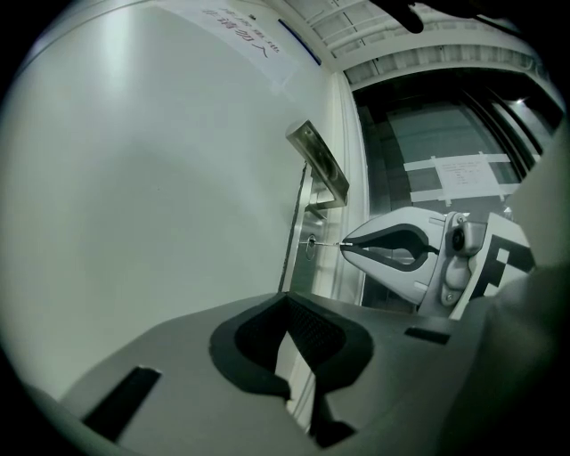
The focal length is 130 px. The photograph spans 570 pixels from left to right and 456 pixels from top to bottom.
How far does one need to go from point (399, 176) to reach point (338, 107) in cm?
44.6

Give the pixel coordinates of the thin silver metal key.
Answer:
[325, 245]

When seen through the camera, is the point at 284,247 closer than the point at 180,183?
No

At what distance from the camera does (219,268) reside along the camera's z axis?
0.365 feet

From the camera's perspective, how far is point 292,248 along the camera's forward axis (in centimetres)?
17.8

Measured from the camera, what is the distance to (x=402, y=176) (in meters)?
0.515

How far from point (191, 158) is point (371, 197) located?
58.6 centimetres

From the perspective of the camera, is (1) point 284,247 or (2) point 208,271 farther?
(1) point 284,247

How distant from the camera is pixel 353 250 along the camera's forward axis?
0.468 ft

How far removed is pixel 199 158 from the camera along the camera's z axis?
10.0 cm

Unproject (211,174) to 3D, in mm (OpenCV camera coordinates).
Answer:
(-66, -48, 108)

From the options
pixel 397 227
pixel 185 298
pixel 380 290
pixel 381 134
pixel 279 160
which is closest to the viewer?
pixel 185 298

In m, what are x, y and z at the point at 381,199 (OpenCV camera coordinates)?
(0.381, -0.108, 0.456)

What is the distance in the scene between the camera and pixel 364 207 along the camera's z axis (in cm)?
29.7

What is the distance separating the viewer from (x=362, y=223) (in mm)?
282

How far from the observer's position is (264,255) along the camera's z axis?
14.9cm

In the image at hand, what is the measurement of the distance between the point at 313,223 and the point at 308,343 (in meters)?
0.158
